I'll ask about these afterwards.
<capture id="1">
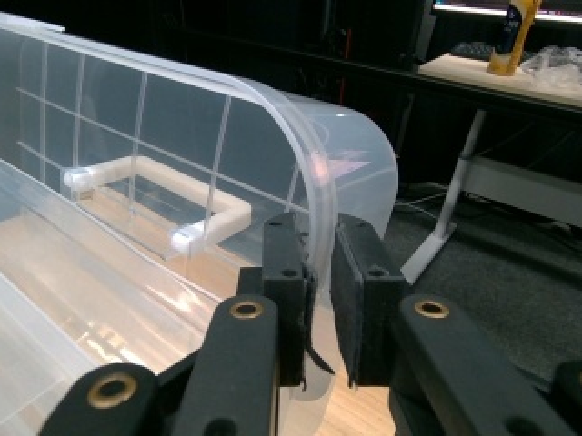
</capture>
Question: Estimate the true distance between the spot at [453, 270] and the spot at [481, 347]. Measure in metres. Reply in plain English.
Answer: That's roughly 1.58 meters.

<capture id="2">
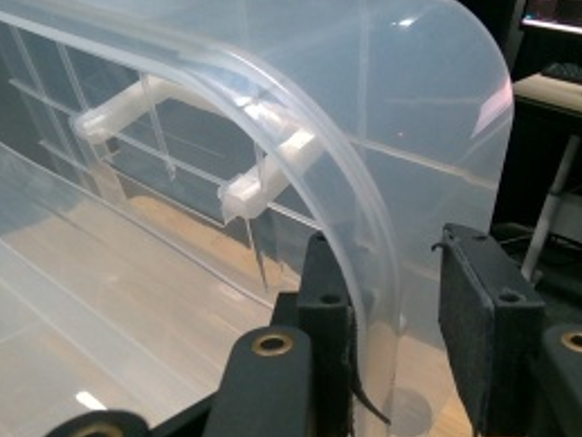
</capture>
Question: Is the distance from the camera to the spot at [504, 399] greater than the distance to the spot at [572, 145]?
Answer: No

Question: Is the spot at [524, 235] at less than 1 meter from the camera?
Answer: No

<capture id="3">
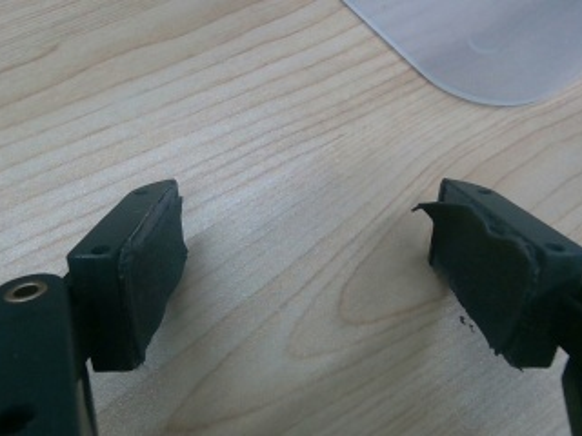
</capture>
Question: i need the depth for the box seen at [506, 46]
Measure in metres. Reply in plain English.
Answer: 0.15 meters or so.

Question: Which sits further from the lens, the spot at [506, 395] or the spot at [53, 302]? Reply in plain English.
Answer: The spot at [506, 395] is the farther one.

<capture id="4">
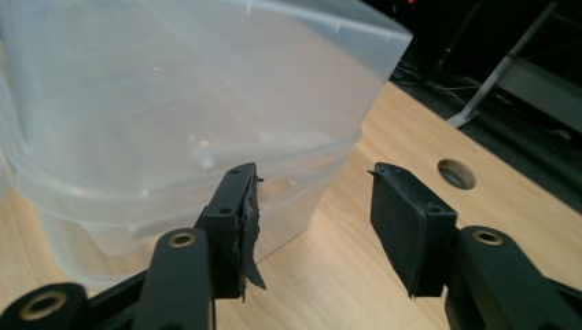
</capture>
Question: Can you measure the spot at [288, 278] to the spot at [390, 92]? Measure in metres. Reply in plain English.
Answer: Roughly 0.34 meters in a straight line.

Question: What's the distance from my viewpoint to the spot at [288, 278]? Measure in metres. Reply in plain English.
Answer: Around 0.25 meters.

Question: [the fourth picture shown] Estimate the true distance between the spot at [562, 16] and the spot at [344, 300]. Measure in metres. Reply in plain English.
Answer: Roughly 1.65 meters.

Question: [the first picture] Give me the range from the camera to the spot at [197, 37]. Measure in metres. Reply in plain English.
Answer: Roughly 1.29 meters.

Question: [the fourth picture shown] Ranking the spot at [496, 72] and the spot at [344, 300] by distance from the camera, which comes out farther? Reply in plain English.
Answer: Looks like the spot at [496, 72].

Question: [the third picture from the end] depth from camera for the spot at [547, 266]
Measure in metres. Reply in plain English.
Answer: It's 1.74 meters away.

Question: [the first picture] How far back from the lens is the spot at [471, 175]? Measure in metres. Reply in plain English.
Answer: About 1.47 meters.

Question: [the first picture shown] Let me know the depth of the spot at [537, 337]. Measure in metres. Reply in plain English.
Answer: That's 1.26 meters.

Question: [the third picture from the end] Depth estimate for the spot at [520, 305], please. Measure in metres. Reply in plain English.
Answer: The depth is 0.07 meters.

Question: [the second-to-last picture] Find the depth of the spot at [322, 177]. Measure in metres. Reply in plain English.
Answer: It's about 0.12 meters away.

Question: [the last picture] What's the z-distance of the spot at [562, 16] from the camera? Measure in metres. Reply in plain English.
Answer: It's about 1.24 meters away.

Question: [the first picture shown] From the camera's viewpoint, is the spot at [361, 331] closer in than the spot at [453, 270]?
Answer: Yes

